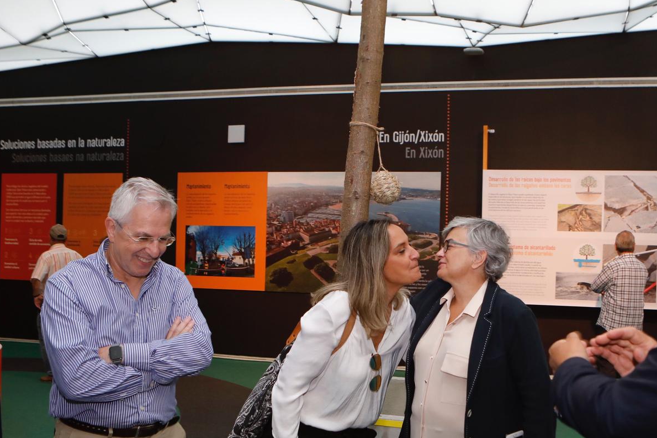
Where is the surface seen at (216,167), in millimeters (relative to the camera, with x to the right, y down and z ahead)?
(-1505, -699, 9204)

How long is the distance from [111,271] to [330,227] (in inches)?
240

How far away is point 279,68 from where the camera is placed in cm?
910

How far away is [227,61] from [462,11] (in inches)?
142

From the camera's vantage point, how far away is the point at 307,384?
89.9 inches

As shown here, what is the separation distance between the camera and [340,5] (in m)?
7.56

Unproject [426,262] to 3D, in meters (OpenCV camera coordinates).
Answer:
(1.21, 0.53, 7.88)

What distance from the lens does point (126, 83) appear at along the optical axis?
10.1m

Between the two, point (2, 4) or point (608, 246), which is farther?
point (2, 4)

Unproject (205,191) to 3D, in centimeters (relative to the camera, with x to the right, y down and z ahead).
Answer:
(-165, -36, 921)

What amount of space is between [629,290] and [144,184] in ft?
17.8

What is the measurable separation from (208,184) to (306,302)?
213 cm

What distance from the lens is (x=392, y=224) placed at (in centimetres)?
261

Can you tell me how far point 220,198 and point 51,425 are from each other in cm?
379

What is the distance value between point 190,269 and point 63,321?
22.7 feet

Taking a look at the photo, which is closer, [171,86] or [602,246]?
[602,246]

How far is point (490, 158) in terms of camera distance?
790 centimetres

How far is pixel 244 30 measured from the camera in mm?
8859

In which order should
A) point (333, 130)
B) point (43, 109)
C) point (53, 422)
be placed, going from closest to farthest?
point (53, 422), point (333, 130), point (43, 109)

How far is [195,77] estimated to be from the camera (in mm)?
9609

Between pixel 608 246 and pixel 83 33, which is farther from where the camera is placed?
pixel 83 33

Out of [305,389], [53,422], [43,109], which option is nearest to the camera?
[305,389]

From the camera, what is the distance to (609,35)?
777 cm
